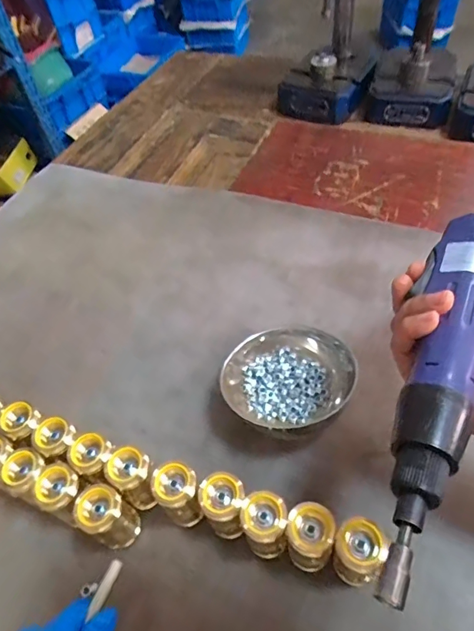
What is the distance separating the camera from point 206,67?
86.6cm

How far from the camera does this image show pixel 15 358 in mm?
453

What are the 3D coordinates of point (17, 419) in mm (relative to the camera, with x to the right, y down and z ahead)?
(-177, 84, 363)

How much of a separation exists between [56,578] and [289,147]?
569 mm

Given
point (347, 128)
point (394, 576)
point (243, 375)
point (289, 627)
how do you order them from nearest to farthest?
1. point (394, 576)
2. point (289, 627)
3. point (243, 375)
4. point (347, 128)

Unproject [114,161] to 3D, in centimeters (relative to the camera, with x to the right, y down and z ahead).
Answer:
(-19.5, -24.5, 71.4)

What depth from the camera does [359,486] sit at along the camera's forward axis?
0.356 m

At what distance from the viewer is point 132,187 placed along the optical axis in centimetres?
62.5

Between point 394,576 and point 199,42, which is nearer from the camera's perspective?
point 394,576

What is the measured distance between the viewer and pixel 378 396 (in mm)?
404

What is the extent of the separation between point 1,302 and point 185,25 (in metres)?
1.806

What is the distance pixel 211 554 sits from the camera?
334mm

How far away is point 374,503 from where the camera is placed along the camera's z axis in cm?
34.9

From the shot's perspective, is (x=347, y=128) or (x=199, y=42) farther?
(x=199, y=42)

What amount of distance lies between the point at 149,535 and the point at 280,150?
20.05 inches

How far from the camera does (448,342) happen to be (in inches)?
10.02

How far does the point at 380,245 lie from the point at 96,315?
0.324 m

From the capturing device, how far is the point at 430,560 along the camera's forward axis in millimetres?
316

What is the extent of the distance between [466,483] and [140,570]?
0.253 metres

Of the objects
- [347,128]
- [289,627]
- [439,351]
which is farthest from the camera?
[347,128]

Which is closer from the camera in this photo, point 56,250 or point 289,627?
point 289,627

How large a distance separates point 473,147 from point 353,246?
251 millimetres

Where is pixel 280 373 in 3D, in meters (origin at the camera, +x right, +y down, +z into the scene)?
(0.039, 0.053, 0.410)
